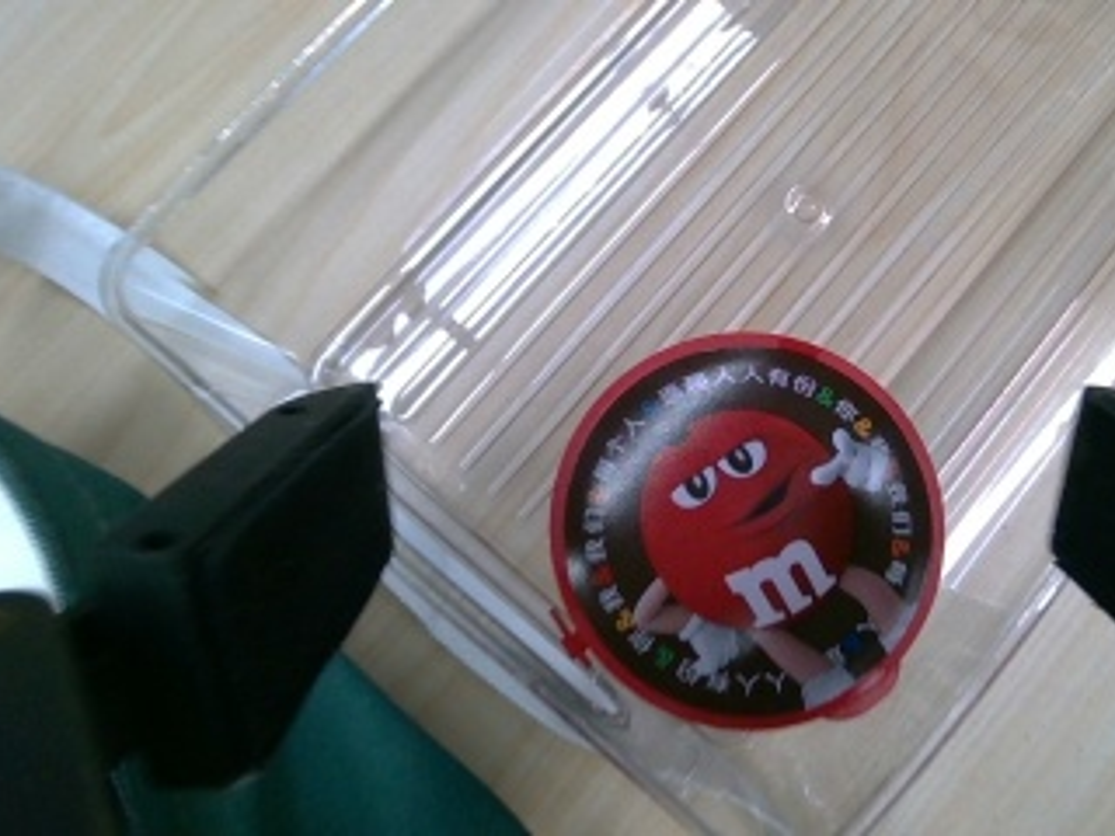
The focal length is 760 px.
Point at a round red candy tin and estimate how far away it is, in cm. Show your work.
Location: (747, 503)
Opposite edges: (745, 336), (745, 726)
Apparent span = 726 - 336 = 390 px
True span ≈ 5.6 cm
Depth = focal length * true span / apparent span = 760 * 5.6 / 390 = 10.9 cm
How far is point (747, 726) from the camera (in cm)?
10.5
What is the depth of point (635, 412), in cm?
11.0
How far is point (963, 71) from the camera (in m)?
0.22
